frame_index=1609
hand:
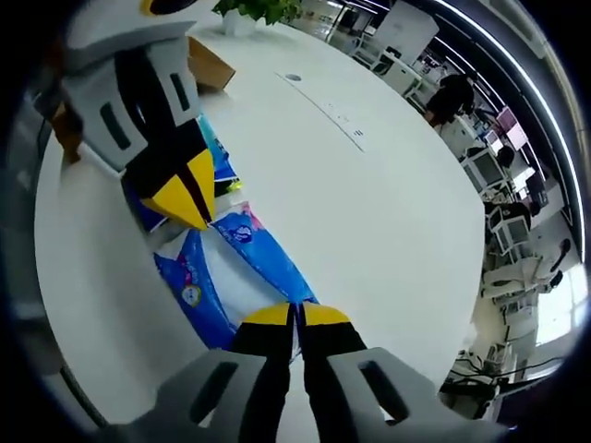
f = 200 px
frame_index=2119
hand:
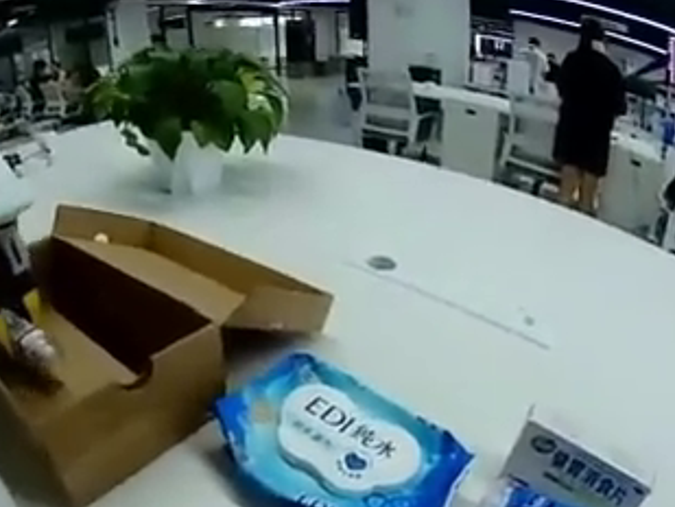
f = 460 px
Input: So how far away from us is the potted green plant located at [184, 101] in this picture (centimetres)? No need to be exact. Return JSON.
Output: {"answer_cm": 76}
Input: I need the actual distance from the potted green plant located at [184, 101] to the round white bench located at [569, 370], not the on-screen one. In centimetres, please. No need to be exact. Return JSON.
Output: {"answer_cm": 71}
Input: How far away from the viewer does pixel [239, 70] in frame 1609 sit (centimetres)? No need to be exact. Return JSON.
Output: {"answer_cm": 33}
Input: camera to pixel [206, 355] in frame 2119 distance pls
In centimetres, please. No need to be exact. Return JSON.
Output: {"answer_cm": 32}
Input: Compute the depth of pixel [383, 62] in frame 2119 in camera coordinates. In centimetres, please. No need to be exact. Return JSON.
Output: {"answer_cm": 551}
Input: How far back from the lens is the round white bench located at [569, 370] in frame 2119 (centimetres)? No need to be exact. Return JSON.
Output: {"answer_cm": 45}
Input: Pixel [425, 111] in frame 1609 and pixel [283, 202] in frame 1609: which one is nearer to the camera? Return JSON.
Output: {"answer": "pixel [283, 202] in frame 1609"}
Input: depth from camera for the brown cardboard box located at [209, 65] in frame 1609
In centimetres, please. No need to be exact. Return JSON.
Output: {"answer_cm": 20}
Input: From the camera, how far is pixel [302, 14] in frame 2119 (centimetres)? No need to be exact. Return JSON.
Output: {"answer_cm": 567}
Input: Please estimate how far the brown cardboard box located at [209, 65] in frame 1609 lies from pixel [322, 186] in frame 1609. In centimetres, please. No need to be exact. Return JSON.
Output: {"answer_cm": 25}
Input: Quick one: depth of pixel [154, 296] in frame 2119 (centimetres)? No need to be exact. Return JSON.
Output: {"answer_cm": 37}
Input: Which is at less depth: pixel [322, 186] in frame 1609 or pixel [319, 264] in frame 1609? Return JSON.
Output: {"answer": "pixel [319, 264] in frame 1609"}
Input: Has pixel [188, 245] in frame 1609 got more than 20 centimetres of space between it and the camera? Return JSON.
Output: {"answer": false}
